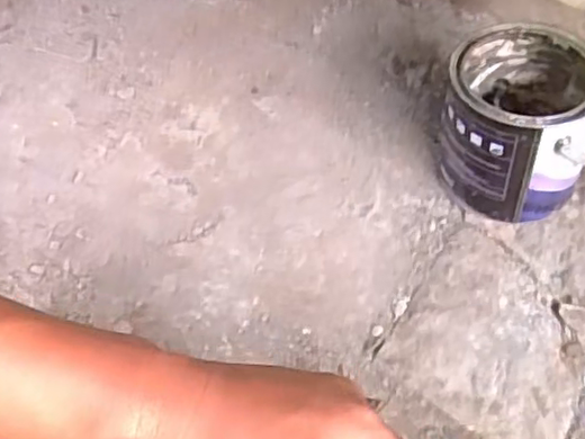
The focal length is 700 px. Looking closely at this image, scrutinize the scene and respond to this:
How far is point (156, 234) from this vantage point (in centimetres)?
75.1

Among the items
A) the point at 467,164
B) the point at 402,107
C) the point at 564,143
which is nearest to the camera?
the point at 564,143

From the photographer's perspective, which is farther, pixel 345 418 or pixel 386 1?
pixel 386 1

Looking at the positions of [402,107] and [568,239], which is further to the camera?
[402,107]

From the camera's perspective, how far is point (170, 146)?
806 millimetres

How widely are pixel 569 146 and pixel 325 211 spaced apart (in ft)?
0.851

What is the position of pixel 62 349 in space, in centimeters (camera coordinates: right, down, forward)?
(-8.3, 4.7, 26.0)

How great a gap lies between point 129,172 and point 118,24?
0.753ft

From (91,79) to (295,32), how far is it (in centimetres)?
26.1

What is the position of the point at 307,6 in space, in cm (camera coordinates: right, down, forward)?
(2.0, -28.4, 91.7)

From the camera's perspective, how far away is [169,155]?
0.797 m

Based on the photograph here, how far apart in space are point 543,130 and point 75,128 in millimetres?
511

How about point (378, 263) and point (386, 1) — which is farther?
point (386, 1)

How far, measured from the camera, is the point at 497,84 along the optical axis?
754 millimetres

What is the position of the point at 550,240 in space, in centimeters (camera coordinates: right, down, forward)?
(27.0, 2.1, 73.5)

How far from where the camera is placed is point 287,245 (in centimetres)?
75.2

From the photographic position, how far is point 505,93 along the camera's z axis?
764 millimetres

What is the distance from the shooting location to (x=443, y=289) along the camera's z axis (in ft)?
2.315

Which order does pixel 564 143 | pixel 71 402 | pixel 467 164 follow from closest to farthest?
pixel 71 402
pixel 564 143
pixel 467 164

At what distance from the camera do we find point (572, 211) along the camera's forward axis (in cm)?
75.0

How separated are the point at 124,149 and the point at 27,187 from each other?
0.367 ft

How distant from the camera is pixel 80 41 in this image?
871mm

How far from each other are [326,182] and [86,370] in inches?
21.52
